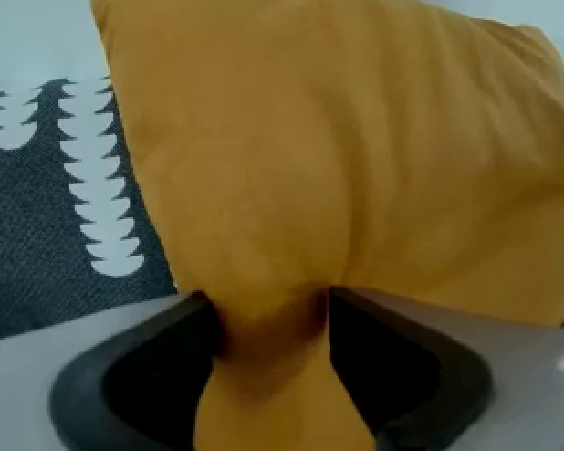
Could you estimate how far the point at <88, 79> is from the camera?
1: 17 cm
2: 5 cm
3: 9 cm
4: 33 cm

1

How far back from the lens is the point at <35, 225>?
1: 12 cm
2: 18 cm

2

Assess if the point at <53, 251> is at a larger distance from the camera than the point at <59, 132>.
1: No
2: Yes

2

